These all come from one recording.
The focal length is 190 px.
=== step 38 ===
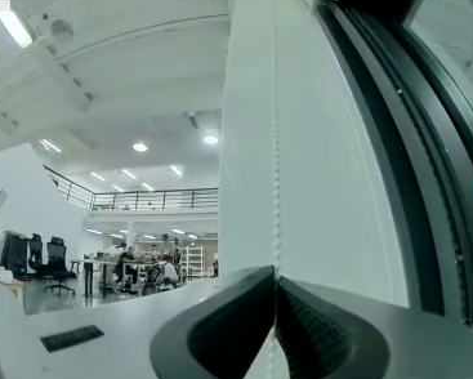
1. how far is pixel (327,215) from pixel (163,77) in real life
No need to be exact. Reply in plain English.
distance from pixel (163,77) to pixel (327,215) is roughly 2033 mm
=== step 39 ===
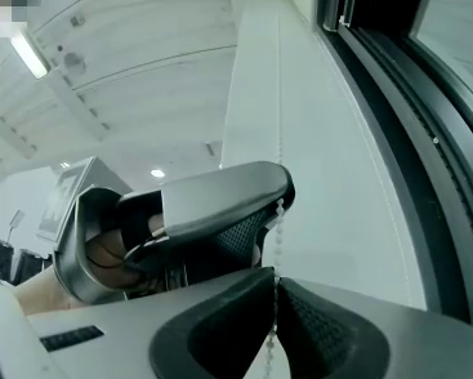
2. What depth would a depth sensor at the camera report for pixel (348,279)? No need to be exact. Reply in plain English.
The estimated depth of pixel (348,279) from the camera is 177 mm.
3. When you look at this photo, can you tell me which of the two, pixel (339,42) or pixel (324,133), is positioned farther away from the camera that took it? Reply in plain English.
Between pixel (339,42) and pixel (324,133), the object deeper in the scene is pixel (339,42).
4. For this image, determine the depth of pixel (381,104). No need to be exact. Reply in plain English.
Pixel (381,104) appears at a camera distance of 236 mm.
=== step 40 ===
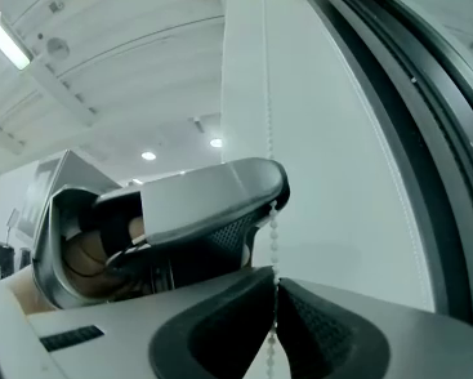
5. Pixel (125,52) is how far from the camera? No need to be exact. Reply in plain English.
The camera is separated from pixel (125,52) by 1343 mm.
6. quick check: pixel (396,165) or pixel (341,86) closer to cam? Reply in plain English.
For pixel (396,165) versus pixel (341,86), closer to the camera is pixel (396,165).
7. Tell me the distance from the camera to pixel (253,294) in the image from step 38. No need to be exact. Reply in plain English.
The range from the camera to pixel (253,294) in the image from step 38 is 86 mm.
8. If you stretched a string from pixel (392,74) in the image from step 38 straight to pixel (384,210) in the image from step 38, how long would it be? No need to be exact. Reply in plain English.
The Euclidean distance from pixel (392,74) in the image from step 38 to pixel (384,210) in the image from step 38 measures 222 mm.
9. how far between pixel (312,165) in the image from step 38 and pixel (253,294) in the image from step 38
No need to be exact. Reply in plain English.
The distance of pixel (312,165) in the image from step 38 from pixel (253,294) in the image from step 38 is about 212 mm.
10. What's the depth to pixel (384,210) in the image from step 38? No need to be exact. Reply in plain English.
The depth of pixel (384,210) in the image from step 38 is 215 mm.
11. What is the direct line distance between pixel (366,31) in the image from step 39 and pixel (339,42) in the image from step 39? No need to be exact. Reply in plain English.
The distance separating pixel (366,31) in the image from step 39 and pixel (339,42) in the image from step 39 is roughly 74 mm.
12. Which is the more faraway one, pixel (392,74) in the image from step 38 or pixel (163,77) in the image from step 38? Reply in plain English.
Out of pixel (392,74) in the image from step 38 and pixel (163,77) in the image from step 38, the one further from the camera is pixel (163,77) in the image from step 38.
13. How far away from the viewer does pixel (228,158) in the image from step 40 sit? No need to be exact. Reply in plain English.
The camera's distance to pixel (228,158) in the image from step 40 comes out to 261 mm.
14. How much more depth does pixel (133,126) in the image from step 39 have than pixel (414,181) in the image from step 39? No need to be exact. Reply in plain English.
The depth of pixel (133,126) in the image from step 39 exceeds that of pixel (414,181) in the image from step 39 by 1848 mm.
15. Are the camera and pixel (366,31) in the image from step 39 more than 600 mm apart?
no
